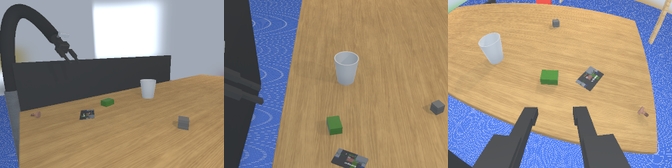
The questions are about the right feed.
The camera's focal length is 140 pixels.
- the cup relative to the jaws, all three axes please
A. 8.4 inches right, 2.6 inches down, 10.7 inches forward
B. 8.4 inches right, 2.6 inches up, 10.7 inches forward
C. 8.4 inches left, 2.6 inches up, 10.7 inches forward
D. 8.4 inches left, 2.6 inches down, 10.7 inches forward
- C
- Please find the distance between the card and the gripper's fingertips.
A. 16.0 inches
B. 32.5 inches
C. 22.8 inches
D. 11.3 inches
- D
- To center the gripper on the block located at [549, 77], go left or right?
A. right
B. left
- B
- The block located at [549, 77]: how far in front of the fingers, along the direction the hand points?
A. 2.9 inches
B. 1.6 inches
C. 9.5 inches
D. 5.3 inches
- C
